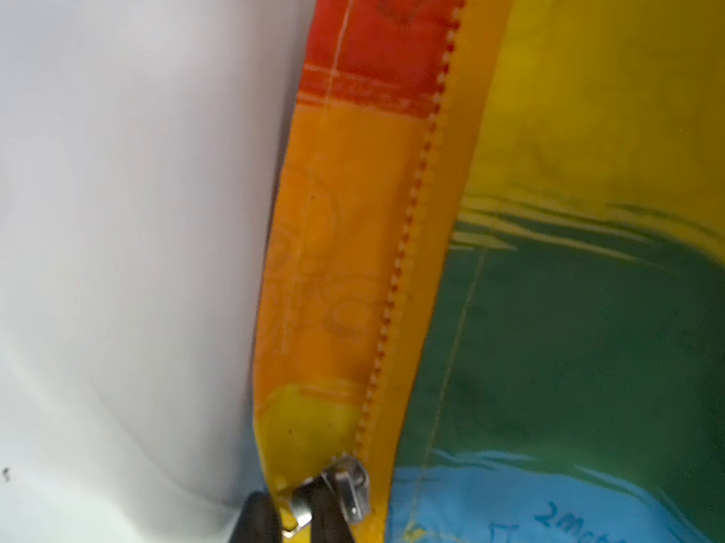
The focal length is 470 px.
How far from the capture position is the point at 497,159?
9.1 cm

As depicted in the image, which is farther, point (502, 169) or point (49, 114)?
point (502, 169)

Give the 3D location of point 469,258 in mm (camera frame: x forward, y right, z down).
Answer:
(99, 20, -3)

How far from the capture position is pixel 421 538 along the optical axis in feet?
0.362

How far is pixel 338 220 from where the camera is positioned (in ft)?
0.296

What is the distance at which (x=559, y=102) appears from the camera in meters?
0.088

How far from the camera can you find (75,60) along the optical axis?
0.069 meters

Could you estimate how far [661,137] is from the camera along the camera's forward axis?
93 millimetres

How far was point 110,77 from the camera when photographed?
0.235 feet

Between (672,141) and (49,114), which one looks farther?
(672,141)

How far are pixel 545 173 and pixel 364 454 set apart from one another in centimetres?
6.4

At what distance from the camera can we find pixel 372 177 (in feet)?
0.291

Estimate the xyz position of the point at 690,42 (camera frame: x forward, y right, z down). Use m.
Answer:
(0.089, 0.055, -0.037)

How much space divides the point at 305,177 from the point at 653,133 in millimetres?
63

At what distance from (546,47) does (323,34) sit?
0.124 ft

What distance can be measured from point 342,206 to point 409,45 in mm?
28
